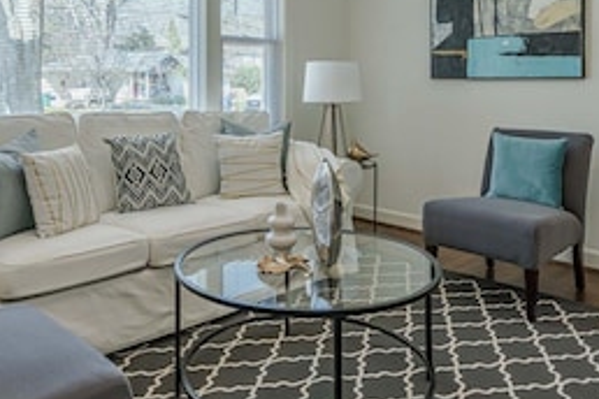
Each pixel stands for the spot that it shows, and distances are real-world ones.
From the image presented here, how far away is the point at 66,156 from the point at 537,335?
224cm

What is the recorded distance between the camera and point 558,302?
3.42 meters

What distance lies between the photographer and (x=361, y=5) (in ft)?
16.1

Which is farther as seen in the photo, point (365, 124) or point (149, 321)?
point (365, 124)

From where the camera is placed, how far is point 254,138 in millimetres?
3642

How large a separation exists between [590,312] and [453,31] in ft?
6.65

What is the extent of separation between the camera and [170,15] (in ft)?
12.5

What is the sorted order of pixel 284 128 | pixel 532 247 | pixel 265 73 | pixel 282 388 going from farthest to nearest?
1. pixel 265 73
2. pixel 284 128
3. pixel 532 247
4. pixel 282 388

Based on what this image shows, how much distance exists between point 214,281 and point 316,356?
0.69 metres

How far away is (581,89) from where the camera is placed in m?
3.87

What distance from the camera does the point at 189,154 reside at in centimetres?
351

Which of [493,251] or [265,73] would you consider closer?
[493,251]

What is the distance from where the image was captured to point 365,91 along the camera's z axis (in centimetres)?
499

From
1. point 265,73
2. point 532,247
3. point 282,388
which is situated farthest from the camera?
point 265,73

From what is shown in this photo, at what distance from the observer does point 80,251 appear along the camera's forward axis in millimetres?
2496

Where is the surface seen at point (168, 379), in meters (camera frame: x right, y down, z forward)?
(-0.51, 0.66, 2.52)

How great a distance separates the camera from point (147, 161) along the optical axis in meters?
3.14

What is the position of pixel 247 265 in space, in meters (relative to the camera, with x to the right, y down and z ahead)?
(-0.20, 0.23, 2.43)

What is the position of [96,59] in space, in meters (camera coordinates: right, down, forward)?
(-1.19, -0.82, 3.48)

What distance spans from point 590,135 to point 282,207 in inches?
86.8

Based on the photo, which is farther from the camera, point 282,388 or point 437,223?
point 437,223

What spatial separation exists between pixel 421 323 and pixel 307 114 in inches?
85.8

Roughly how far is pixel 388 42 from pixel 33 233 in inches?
122
